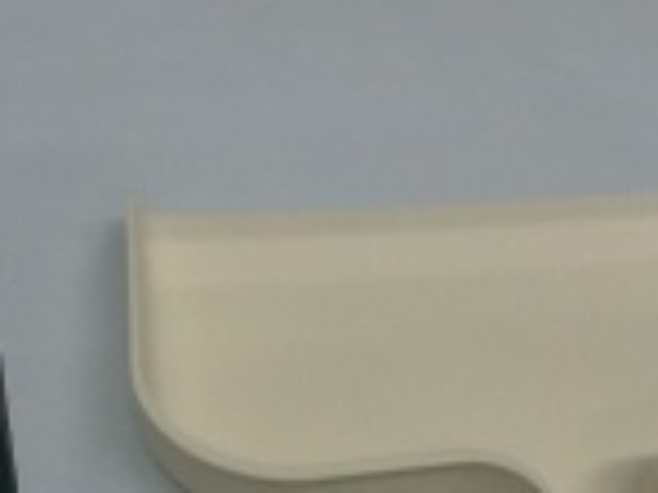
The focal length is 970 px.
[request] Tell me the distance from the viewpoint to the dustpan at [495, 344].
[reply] Somewhere near 23 cm.
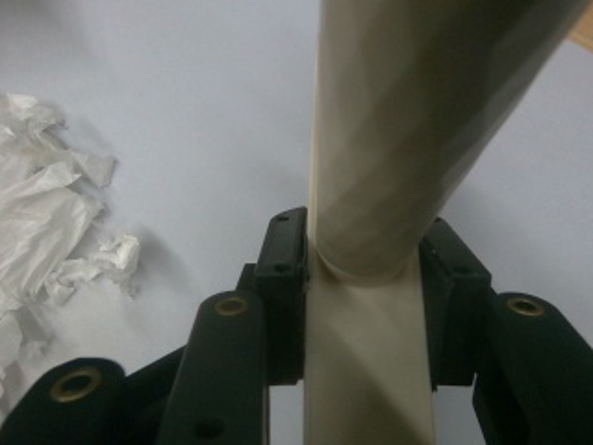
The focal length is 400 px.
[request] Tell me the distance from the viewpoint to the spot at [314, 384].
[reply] Somewhere near 8 cm.
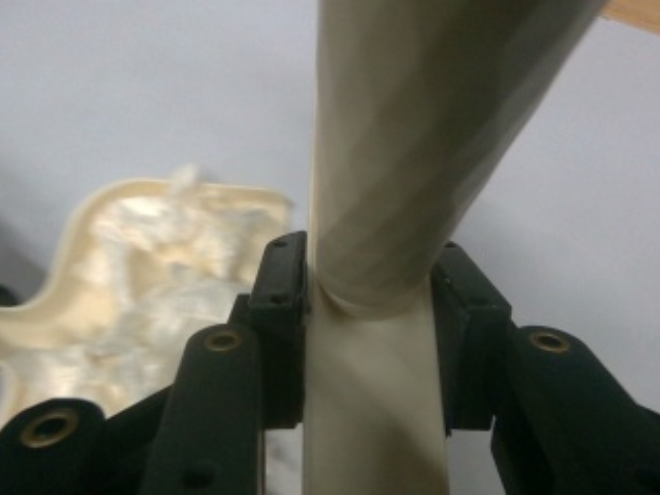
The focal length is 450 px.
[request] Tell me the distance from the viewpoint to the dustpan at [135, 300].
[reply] Somewhere near 22 cm.
